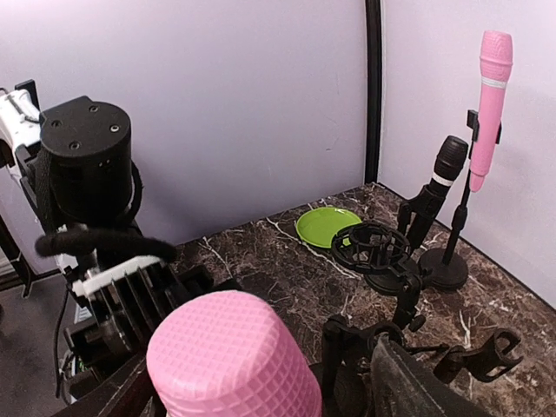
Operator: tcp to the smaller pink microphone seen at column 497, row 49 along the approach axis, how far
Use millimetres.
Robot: 238 mm
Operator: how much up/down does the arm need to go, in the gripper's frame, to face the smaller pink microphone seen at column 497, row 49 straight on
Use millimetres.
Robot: up by 151 mm
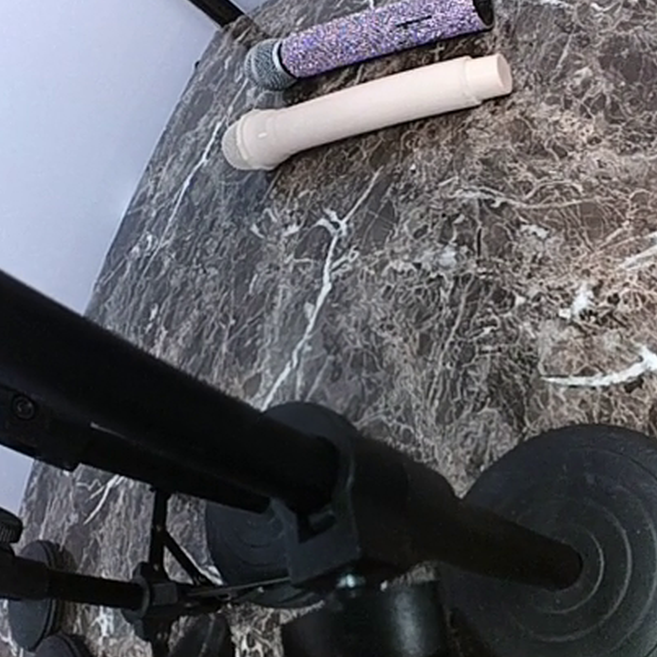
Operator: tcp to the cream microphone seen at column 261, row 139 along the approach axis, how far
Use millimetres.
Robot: 361 mm
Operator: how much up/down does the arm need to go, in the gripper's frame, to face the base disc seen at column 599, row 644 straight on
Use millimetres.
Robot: down by 73 mm
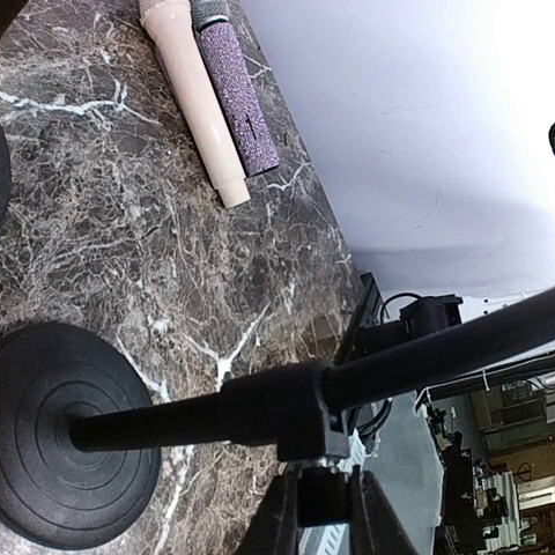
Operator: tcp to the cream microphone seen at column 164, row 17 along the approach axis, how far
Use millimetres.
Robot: 293 mm
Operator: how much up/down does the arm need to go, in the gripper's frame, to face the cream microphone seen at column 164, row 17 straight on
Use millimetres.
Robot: up by 186 mm
